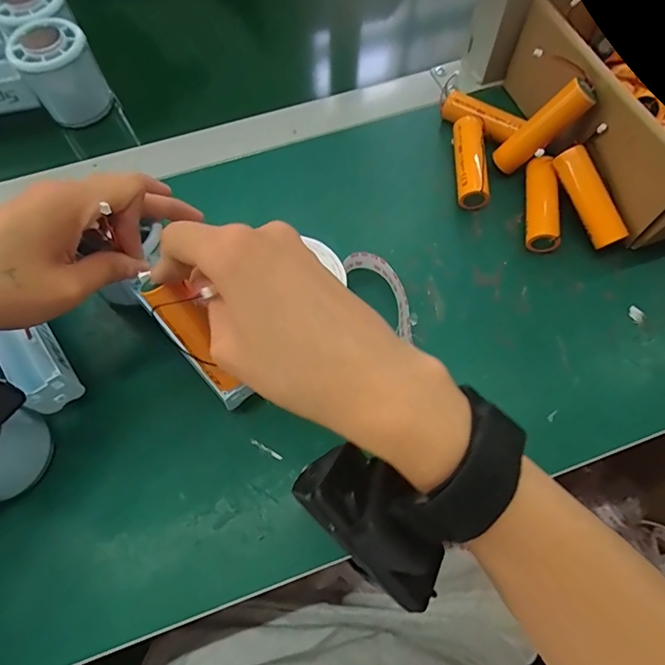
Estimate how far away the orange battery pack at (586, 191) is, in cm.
32.0
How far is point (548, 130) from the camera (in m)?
0.319
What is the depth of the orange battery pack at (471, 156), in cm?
34.8
